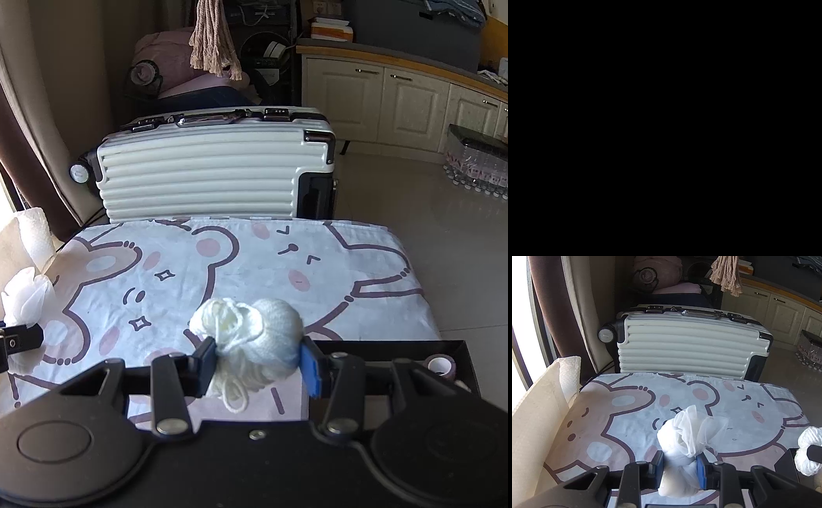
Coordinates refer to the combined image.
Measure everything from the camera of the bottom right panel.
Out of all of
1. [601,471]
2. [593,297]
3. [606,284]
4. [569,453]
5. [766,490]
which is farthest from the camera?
[606,284]

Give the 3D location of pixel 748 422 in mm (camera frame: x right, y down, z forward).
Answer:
(213, 100, 430)

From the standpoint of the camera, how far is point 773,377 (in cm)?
95.8

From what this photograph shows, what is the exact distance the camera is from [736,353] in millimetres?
533

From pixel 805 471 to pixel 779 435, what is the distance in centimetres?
27.9

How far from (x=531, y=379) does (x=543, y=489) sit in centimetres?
31.5

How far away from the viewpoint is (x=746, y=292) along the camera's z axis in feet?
3.687

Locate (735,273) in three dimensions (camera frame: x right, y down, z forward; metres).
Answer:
(0.155, -0.268, 0.353)

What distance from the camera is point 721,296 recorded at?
3.841ft

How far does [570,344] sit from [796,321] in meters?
1.570

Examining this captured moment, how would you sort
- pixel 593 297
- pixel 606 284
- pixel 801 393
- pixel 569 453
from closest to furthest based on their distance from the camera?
pixel 569 453, pixel 593 297, pixel 606 284, pixel 801 393

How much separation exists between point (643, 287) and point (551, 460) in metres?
0.671

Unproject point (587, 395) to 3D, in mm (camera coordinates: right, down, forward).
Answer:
(-241, 33, 513)

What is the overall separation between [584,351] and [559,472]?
0.356 meters

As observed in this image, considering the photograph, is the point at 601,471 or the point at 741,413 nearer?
the point at 601,471

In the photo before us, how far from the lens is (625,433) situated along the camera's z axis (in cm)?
39.7

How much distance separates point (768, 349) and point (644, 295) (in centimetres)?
51.2

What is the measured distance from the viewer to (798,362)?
1190 millimetres

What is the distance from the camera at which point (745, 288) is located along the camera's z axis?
1.102 metres

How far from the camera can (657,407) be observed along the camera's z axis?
1.537ft

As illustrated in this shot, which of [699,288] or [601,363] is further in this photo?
[699,288]

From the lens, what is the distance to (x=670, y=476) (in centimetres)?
13.4

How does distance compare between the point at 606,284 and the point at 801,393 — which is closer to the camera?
the point at 606,284
